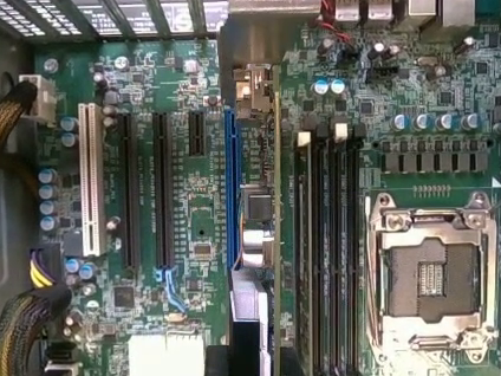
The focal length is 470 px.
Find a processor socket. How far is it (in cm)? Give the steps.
Position in the image: (431, 257)
Endpoints: (431, 209), (431, 349)
Size in pixels = 349 − 209 = 140 px
Physical size ≈ 8.2 cm
Depth = focal length × physical size / size in pixels = 470 × 8.2 / 140 = 27.5 cm
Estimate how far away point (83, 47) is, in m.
0.27
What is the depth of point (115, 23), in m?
0.24
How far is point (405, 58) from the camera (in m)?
0.27
